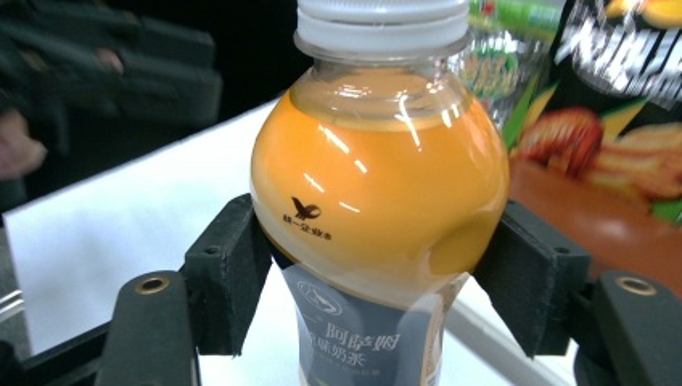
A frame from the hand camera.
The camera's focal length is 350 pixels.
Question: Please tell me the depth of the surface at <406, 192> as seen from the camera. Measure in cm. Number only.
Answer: 6.5

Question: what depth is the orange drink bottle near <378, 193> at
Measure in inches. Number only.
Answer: 2.6

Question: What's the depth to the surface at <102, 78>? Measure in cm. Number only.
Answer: 13.9

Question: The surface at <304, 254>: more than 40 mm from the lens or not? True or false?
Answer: True

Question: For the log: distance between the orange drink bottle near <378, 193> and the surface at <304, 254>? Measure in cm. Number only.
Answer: 2.1

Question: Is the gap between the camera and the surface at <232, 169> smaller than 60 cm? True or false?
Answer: True

